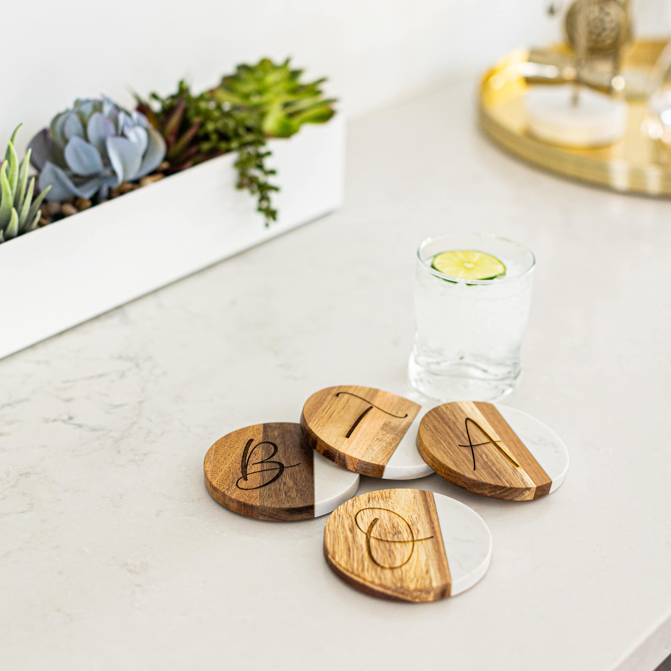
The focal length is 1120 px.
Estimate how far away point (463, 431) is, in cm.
70.5
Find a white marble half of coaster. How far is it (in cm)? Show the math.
Pixel: (463, 542)
Endpoints: (453, 499), (473, 583)
Size in pixels = √((473 - 453)² + (583 - 499)²) = 86 px
Real size ≈ 5.0 cm
Distance = focal length × real size / size in pixels = 1120 × 5.0 / 86 = 65.1 cm
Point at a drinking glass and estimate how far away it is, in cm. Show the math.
Pixel: (469, 322)
Endpoints: (455, 400), (485, 235)
Size in pixels = √((485 - 455)² + (400 - 235)²) = 168 px
Real size ≈ 11.4 cm
Distance = focal length × real size / size in pixels = 1120 × 11.4 / 168 = 76.0 cm
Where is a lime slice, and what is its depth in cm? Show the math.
Pixel: (468, 264)
Endpoints: (432, 261), (504, 268)
Size in pixels = √((504 - 432)² + (268 - 261)²) = 72 px
Real size ≈ 4.8 cm
Distance = focal length × real size / size in pixels = 1120 × 4.8 / 72 = 74.7 cm
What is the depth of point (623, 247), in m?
0.99
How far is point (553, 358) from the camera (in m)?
0.82
